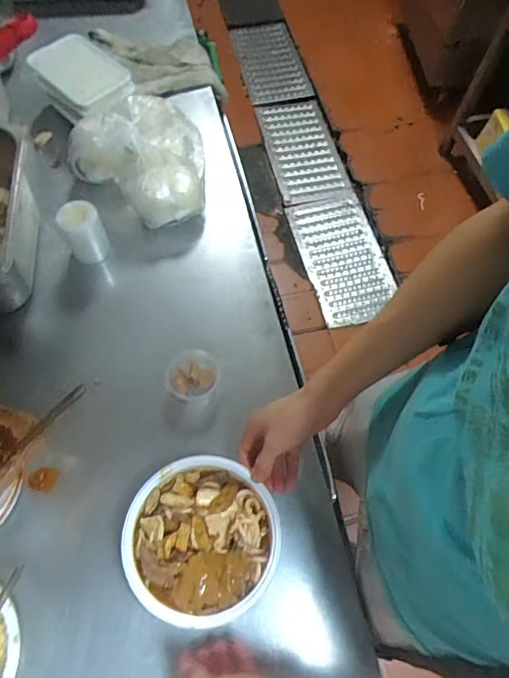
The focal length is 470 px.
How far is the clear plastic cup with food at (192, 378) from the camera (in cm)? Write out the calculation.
Edge pixels: (165, 377), (218, 377)
Actual span ~ 7.2 cm
Span in pixels = 218 - 165 = 53 px
Depth = focal length * actual span / span in pixels = 470 * 7.2 / 53 = 63.8 cm
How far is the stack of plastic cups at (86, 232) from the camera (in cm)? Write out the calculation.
Edge pixels: (68, 202), (99, 263)
Actual span ~ 10.5 cm
Span in pixels = sqrt((99 - 68)**2 + (263 - 202)**2) = 68 px
Depth = focal length * actual span / span in pixels = 470 * 10.5 / 68 = 72.6 cm
